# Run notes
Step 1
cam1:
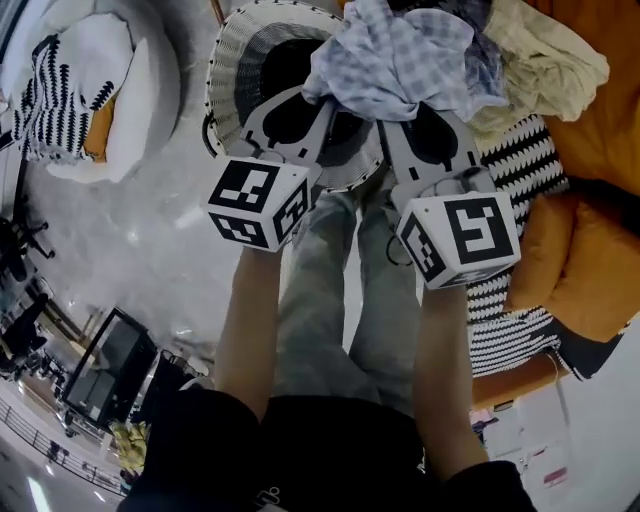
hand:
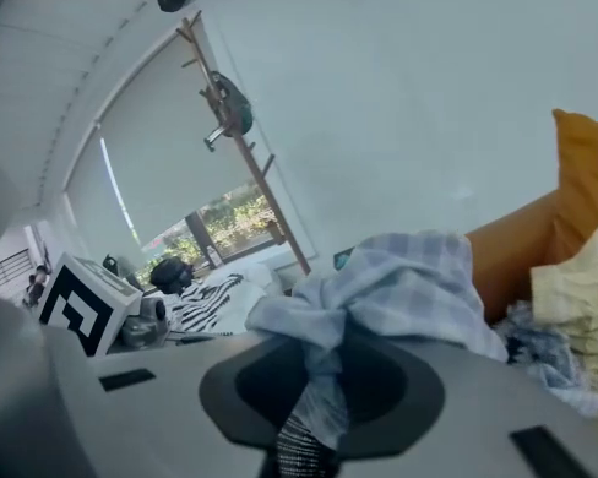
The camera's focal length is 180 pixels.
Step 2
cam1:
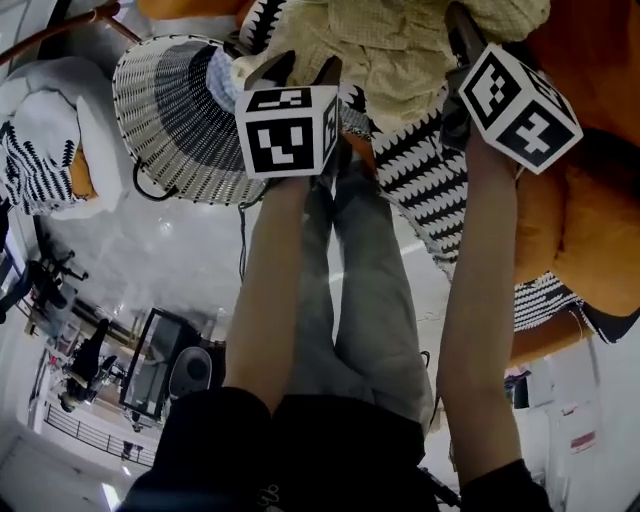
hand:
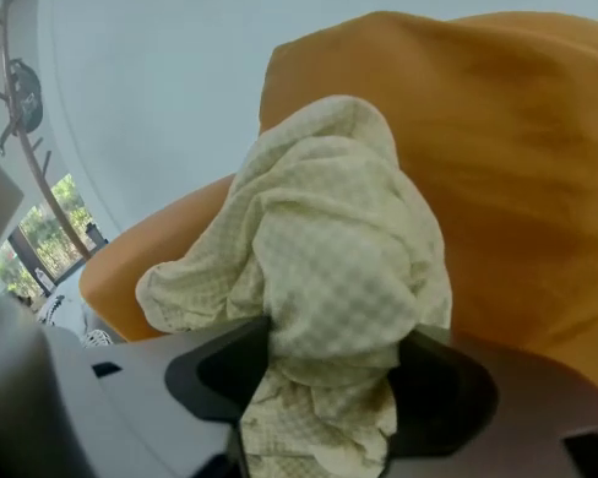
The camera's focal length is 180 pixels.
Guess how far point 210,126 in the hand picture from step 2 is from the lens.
About 0.80 metres.
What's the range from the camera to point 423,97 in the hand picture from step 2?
About 0.06 metres.
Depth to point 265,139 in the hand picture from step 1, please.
About 0.99 metres.
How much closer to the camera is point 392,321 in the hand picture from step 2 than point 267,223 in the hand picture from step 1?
1.31 metres.
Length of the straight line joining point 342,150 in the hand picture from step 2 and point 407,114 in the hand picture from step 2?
About 0.04 metres.
